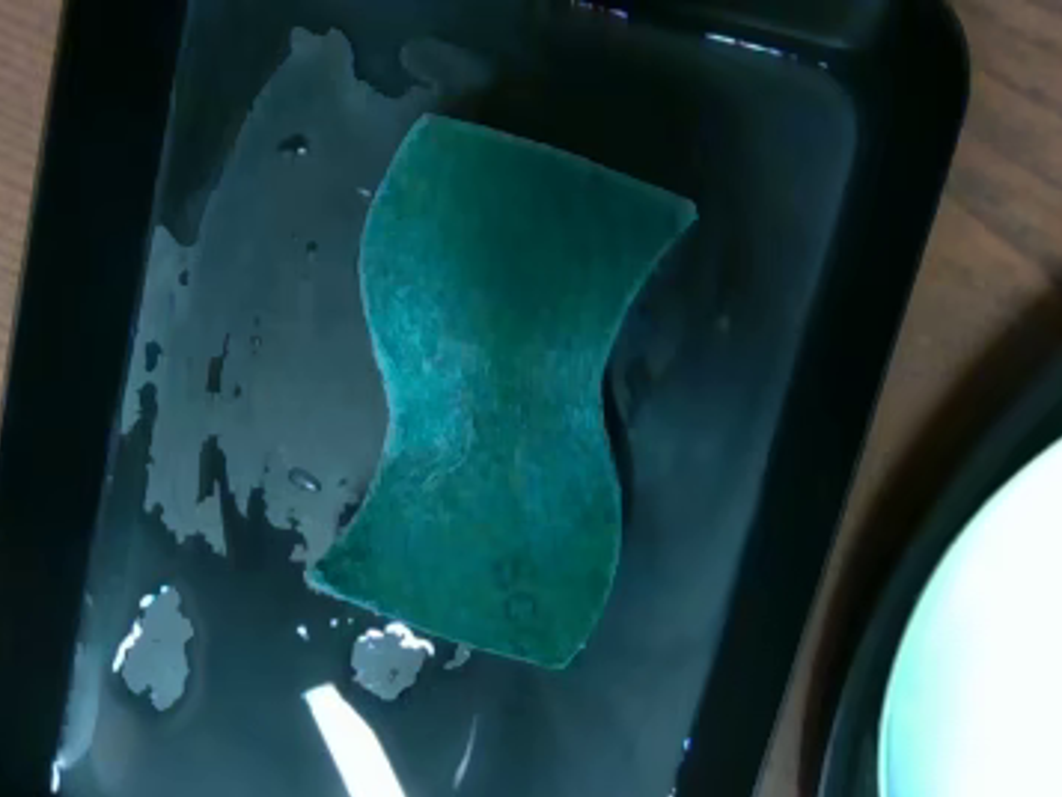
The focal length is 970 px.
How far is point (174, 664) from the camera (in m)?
0.262
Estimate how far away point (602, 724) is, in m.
0.261
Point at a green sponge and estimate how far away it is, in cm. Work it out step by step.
Location: (519, 239)
Opposite edges: (436, 635), (546, 148)
Span in pixels = sqrt((546 - 436)**2 + (635 - 148)**2) = 499 px
Actual span ~ 11.3 cm
Depth = focal length * actual span / span in pixels = 970 * 11.3 / 499 = 22.0 cm
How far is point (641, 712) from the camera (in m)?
0.261
